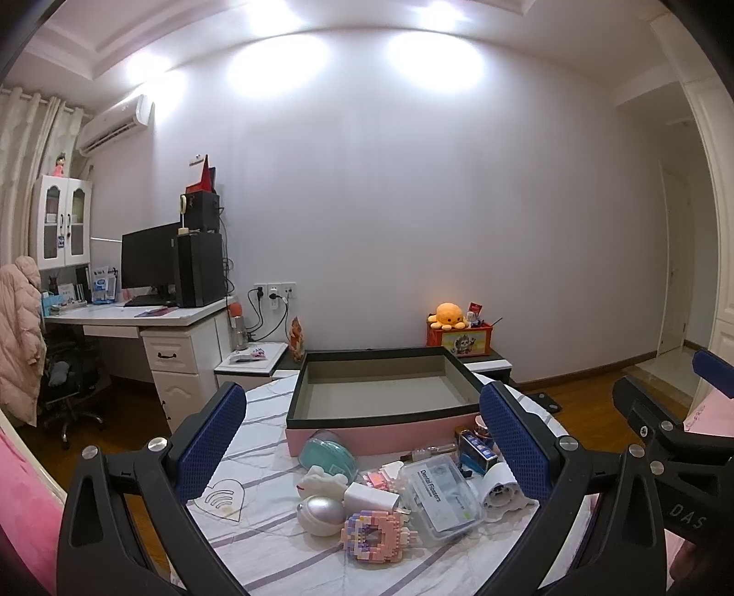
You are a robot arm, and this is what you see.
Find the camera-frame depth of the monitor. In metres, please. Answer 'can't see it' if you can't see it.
1.3
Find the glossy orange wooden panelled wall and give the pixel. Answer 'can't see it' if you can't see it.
can't see it
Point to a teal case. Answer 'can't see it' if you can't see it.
(x=328, y=454)
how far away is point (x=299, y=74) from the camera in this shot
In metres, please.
1.3
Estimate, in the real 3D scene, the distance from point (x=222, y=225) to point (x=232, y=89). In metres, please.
1.0
